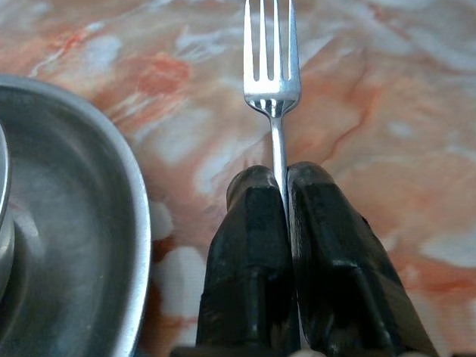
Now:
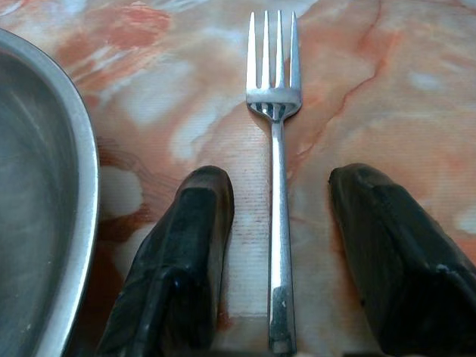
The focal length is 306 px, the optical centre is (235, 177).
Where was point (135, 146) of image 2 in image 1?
[164, 181]
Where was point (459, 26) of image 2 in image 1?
[430, 81]
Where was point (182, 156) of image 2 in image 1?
[203, 191]
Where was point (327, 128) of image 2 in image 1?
hidden
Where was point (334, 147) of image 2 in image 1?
hidden
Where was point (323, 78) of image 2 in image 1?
[318, 125]
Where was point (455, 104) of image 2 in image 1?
[425, 150]
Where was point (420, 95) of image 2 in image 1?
[396, 142]
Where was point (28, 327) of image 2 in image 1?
[88, 326]
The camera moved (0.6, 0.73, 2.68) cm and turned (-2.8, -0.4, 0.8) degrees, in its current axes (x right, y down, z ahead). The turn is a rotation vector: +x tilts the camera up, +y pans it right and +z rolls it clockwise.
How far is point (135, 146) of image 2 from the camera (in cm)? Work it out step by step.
In image 1: (164, 181)
Lens distortion: small
With the camera's turn undone = (164, 181) rotated by (2.8, 0.4, -0.8) degrees = (166, 167)
Parallax in x = 166 - 135 = 31 px
Pixels from centre = 166 - 235 = -69 px
Depth = (focal length * move right - pixels from centre * move ahead) / parallax = (306 * 0.6 - (-69) * 2.68) / 31 = (183.6 - (-184.92)) / 31 = 368.52 / 31 = 11.9 cm
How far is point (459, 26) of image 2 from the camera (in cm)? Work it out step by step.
In image 1: (430, 81)
Lens distortion: small
With the camera's turn undone = (430, 81) rotated by (2.8, 0.4, -0.8) degrees = (435, 61)
Parallax in y = 61 - 26 = 35 px
Pixels from centre = 61 - 177 = -116 px
Depth = (focal length * move down - pixels from centre * move ahead) / parallax = (306 * 0.73 - (-116) * 2.68) / 35 = (223.38 - (-310.88)) / 35 = 534.26 / 35 = 15.3 cm
